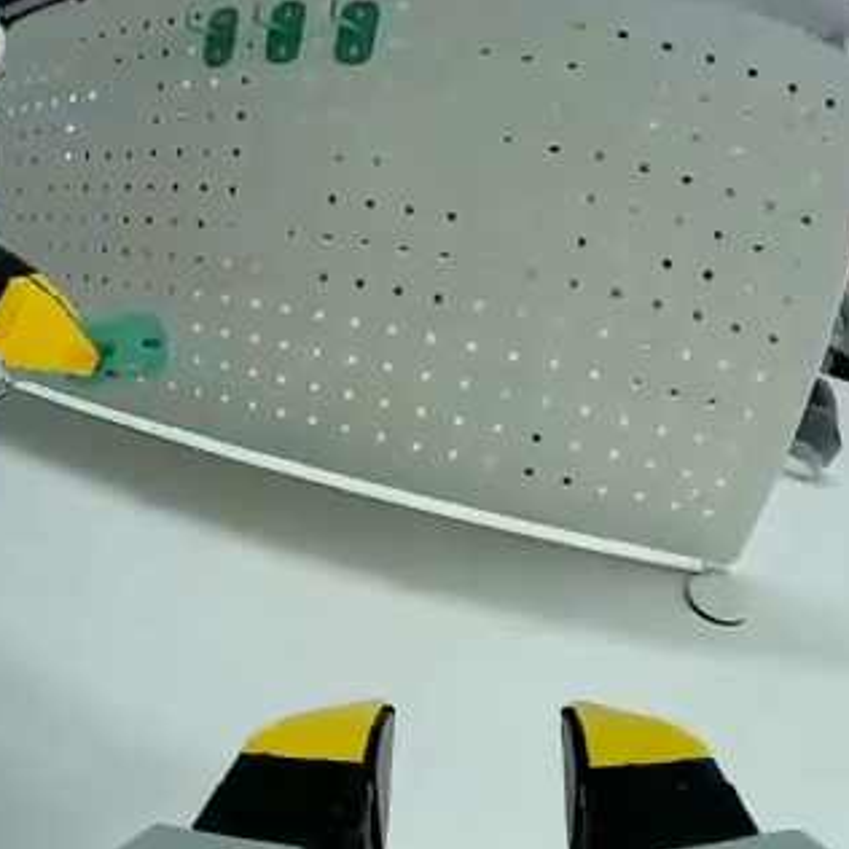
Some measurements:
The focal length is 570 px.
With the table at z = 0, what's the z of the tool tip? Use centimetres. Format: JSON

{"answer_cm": 12.9}

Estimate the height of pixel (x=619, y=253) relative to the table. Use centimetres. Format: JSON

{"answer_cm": 20.2}

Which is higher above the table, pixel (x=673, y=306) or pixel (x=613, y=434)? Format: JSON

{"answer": "pixel (x=673, y=306)"}

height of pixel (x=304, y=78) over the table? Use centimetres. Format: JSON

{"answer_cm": 28.2}

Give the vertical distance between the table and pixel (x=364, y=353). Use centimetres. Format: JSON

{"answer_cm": 10.6}

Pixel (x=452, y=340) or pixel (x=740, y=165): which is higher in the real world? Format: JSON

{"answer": "pixel (x=740, y=165)"}

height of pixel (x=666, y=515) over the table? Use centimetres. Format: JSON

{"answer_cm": 4.0}

